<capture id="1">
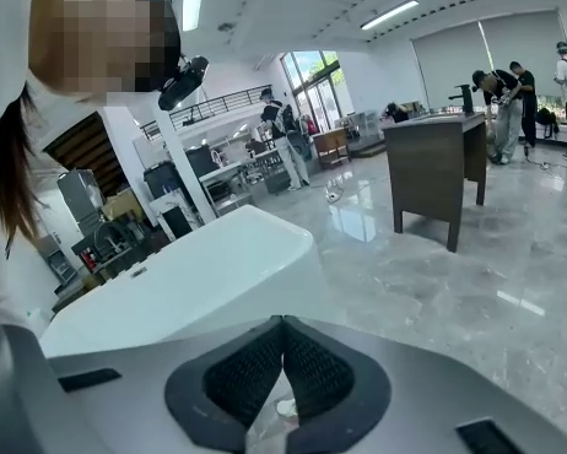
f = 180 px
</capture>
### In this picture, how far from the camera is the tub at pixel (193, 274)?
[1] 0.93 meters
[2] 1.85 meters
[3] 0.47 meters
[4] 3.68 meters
1

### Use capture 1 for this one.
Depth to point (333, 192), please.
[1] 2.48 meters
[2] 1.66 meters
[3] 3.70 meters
1

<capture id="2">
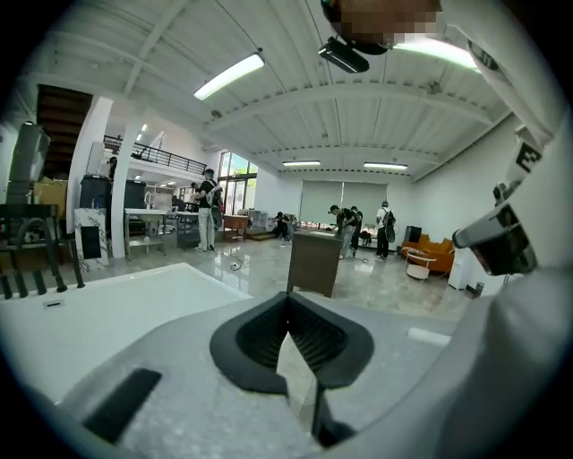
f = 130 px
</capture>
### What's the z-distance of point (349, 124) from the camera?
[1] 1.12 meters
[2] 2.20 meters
2

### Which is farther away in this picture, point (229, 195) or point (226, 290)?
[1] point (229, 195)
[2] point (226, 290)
1

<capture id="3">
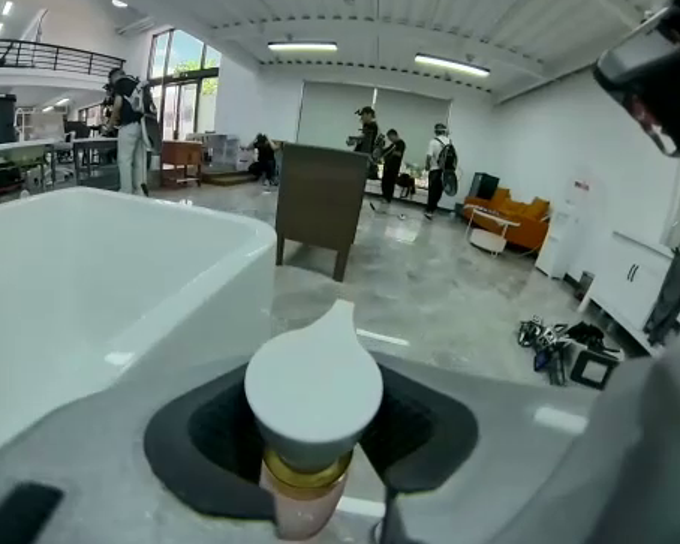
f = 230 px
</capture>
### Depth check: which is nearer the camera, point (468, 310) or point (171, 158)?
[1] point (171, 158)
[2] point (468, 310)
2

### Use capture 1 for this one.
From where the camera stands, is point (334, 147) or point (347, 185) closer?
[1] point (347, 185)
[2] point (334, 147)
1

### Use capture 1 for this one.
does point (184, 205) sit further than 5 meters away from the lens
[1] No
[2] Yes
1

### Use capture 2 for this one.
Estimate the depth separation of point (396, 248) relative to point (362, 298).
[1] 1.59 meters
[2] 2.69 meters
2

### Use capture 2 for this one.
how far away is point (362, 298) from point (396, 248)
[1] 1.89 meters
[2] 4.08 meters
2

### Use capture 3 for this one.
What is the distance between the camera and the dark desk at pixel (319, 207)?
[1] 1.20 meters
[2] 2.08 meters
1

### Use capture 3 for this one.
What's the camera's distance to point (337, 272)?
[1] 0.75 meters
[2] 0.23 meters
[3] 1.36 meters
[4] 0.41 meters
3

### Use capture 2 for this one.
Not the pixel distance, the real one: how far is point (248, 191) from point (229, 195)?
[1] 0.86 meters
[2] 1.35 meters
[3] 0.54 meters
1

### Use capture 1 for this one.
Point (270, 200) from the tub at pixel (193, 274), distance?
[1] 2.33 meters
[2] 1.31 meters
1

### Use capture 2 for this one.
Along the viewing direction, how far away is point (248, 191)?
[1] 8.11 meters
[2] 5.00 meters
2

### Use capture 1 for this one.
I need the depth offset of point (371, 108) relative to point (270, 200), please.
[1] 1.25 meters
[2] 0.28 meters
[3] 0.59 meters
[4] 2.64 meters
1

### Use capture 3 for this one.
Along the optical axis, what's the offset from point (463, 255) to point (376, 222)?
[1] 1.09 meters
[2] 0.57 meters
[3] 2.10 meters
2

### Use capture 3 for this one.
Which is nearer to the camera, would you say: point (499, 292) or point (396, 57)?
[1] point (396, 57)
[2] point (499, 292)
2

